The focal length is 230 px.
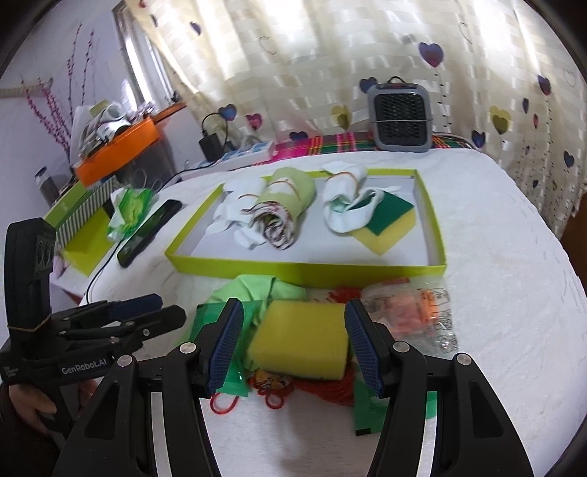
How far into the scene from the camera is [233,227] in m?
0.284

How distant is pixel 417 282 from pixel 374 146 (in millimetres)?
367

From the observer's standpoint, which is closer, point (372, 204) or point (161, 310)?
point (161, 310)

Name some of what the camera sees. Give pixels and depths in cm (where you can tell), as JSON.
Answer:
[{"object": "green patterned roll", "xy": [283, 209], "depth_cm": 19.3}, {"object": "green-and-yellow sponge", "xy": [385, 220], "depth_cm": 18.4}, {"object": "lime-edged tray", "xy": [301, 272], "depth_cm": 17.6}, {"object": "clear bag", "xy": [415, 312]}, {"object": "loose yellow sponge", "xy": [301, 338], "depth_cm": 13.0}]

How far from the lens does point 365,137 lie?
45.5 cm

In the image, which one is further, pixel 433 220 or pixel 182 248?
pixel 182 248

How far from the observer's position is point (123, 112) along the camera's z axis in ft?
1.387

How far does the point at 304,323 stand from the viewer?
137mm

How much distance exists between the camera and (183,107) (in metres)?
0.513

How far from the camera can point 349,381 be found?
0.122 m

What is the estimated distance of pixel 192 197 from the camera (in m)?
0.404

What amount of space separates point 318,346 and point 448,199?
23.8 centimetres

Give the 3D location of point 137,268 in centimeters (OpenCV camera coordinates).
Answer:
(-24.3, 3.5, 29.3)

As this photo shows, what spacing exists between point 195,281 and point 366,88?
0.492m

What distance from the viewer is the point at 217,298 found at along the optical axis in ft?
0.660

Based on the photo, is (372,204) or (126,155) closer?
(372,204)

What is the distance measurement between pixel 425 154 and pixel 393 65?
0.755ft

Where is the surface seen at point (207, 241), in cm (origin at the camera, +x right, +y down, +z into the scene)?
(-11.0, -0.6, 27.9)
